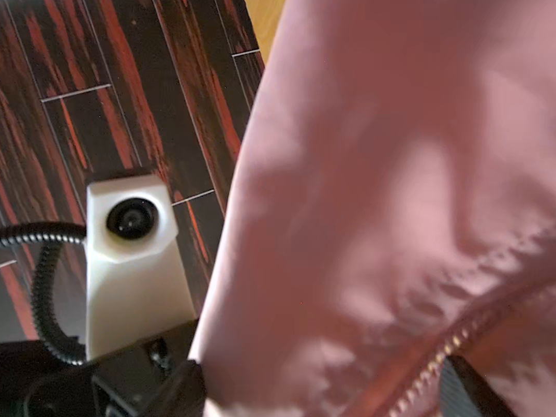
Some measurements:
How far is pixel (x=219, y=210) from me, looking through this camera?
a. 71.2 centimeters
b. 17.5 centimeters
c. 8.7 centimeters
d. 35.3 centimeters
a
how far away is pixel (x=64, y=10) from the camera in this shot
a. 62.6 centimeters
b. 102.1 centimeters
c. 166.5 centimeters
a
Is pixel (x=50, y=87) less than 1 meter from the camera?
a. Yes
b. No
a
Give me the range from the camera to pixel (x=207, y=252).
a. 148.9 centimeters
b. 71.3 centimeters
b
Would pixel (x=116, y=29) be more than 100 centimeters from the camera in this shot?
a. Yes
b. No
b
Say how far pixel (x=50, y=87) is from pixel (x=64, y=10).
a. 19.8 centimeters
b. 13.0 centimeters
b
